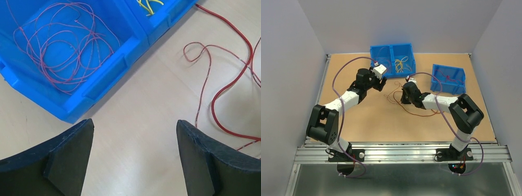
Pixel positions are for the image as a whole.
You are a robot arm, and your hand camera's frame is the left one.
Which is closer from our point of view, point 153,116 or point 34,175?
point 34,175

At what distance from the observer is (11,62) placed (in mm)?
250

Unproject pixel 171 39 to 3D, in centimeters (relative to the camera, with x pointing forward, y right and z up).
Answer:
(31.5, 6.3, 9.0)

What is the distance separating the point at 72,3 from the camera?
366 mm

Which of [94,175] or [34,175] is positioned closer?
[34,175]

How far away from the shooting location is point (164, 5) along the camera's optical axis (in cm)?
27.0

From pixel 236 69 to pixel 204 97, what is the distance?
61mm

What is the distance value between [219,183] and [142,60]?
26.3 centimetres

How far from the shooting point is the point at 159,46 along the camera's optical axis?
31.6 cm

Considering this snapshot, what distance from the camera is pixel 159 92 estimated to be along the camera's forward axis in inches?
11.64

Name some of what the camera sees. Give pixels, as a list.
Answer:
- red cables [250, 54]

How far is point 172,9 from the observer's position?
0.27 metres

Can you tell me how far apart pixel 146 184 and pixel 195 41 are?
21.7cm

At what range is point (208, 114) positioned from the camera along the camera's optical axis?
0.892ft

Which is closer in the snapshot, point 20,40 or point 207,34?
point 207,34

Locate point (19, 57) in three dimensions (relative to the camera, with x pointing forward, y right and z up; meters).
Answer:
(0.306, -0.160, 0.058)

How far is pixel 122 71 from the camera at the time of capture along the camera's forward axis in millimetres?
284

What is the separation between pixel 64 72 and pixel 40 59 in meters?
0.05
